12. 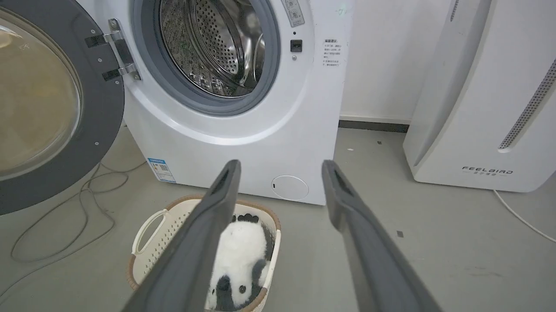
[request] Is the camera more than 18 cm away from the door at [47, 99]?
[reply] Yep
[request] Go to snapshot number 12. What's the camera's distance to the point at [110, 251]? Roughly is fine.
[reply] About 60 cm
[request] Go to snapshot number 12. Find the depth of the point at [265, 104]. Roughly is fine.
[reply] About 50 cm
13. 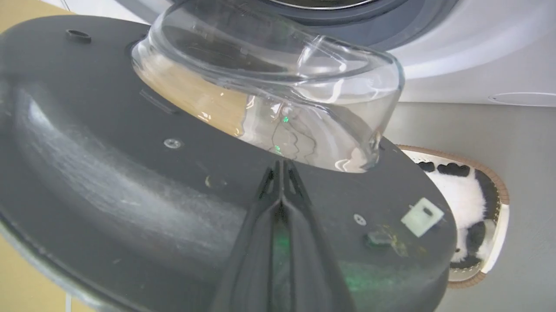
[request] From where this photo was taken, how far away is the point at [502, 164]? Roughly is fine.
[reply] About 41 cm
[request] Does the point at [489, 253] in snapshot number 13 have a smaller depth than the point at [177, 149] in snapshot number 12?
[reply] Yep
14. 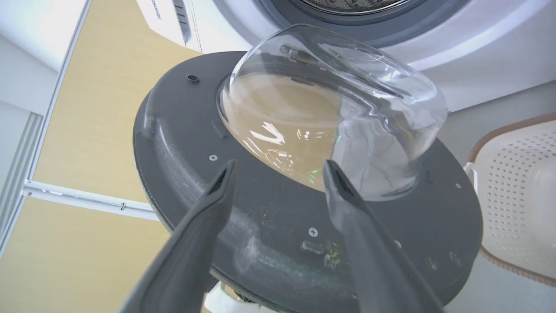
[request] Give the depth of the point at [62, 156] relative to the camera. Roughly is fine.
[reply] About 78 cm
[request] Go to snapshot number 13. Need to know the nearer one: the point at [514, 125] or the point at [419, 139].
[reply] The point at [514, 125]
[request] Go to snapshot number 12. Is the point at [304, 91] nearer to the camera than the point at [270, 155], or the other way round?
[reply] The point at [304, 91]
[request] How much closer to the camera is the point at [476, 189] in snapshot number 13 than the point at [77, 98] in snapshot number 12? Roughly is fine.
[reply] 6 cm
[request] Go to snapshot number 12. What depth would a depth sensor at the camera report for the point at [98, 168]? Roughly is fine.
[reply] About 91 cm
